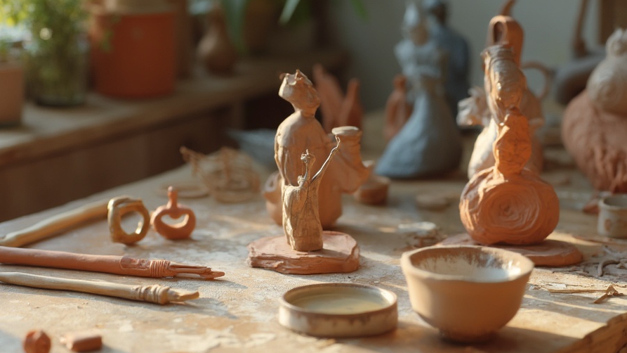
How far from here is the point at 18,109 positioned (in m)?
3.18

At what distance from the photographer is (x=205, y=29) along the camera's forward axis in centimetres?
466

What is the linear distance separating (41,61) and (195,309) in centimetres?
192

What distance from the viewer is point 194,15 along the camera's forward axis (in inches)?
180

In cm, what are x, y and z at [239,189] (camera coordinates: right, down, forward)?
(-22, 4, 271)

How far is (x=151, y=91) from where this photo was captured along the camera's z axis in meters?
3.73

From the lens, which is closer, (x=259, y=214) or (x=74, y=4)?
(x=259, y=214)

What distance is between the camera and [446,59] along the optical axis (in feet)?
10.3

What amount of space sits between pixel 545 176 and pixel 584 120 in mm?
271

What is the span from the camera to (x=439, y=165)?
2.85 metres

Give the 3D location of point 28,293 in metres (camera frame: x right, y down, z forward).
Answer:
(-0.60, 0.25, 1.91)

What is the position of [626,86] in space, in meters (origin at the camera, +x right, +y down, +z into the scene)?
(0.87, -0.25, 2.52)

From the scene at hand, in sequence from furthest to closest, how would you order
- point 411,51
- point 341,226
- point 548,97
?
point 548,97 → point 411,51 → point 341,226

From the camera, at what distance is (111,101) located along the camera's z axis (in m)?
3.66

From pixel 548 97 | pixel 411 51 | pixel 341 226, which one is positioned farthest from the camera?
pixel 548 97

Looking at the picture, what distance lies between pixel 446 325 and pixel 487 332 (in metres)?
0.08

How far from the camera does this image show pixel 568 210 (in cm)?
255

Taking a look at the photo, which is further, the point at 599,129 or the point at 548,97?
the point at 548,97

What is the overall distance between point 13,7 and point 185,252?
1529 mm

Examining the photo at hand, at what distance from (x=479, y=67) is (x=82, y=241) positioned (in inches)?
104

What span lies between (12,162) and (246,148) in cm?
79

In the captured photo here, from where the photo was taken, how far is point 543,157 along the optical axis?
3093 mm

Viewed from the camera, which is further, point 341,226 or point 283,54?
point 283,54
